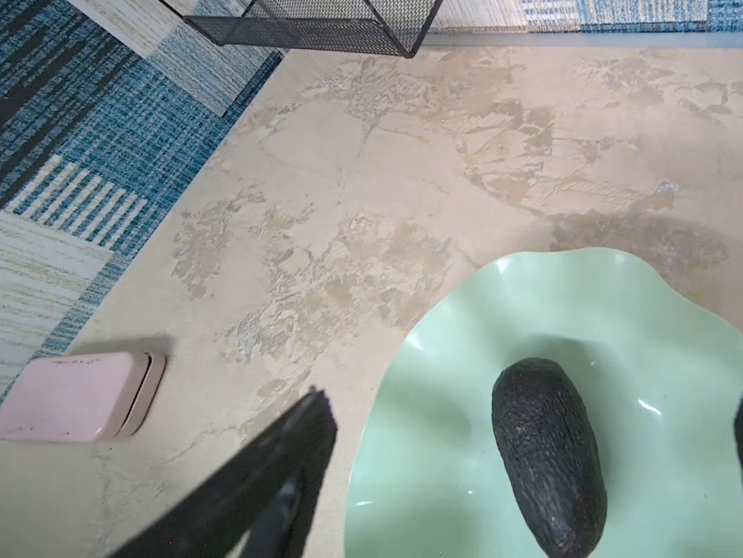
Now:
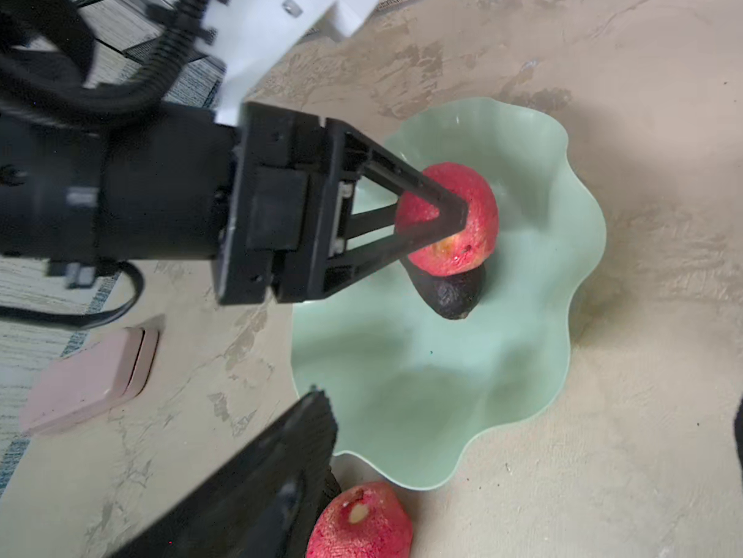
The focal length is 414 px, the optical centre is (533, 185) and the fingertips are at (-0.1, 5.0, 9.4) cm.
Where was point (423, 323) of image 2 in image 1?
[501, 509]
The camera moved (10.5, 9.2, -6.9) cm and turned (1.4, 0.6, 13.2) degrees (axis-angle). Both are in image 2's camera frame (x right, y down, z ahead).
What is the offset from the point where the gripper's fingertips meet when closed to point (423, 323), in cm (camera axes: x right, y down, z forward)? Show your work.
Match in image 1: (501, 509)
Lens distortion: small
Corrected for the turn = (501, 509) rotated by (-1.4, -0.6, -13.2) degrees = (574, 525)
Parallax in y = 525 − 323 = 202 px
Pixels from centre = 525 − 185 = 340 px
Depth = (focal length × move down − pixels from centre × move ahead) ÷ parallax = (414 × 9.2 − 340 × (-6.9)) ÷ 202 = (3808.8 − (-2346)) ÷ 202 = 6154.8 ÷ 202 = 30.5 cm
Right of the camera ≈ -8.2 cm
Down from the camera ≈ 9.6 cm
Offset = (right, down, depth) − fingertips = (-8.2, 9.6, 30.5) − (-0.1, 5.0, 9.4) = (-8.1, 4.6, 21.1) cm
Between the fingers? no
